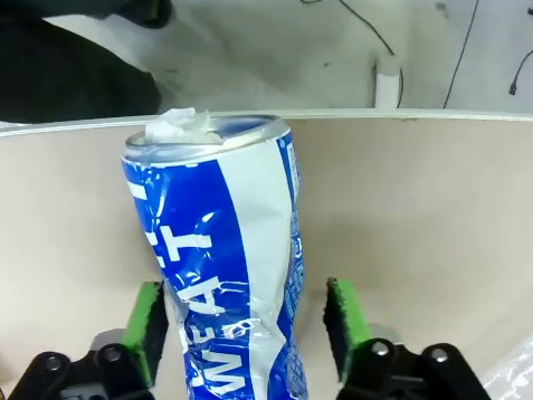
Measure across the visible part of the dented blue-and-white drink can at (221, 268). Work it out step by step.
True span: about 4.4 cm
Opposite edges: (161, 271), (303, 264)
Apparent span = sqrt((303 - 161)^2 + (271 - 264)^2) = 142 px
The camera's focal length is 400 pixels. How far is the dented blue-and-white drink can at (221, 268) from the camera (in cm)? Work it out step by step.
Distance from the camera = focal length * true span / apparent span = 400 * 4.4 / 142 = 12.4 cm
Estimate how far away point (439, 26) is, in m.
0.871
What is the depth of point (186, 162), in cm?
10.3
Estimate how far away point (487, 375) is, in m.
0.191
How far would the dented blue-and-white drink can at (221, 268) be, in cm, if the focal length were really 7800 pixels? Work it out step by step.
Distance from the camera = focal length * true span / apparent span = 7800 * 4.4 / 142 = 241.7 cm
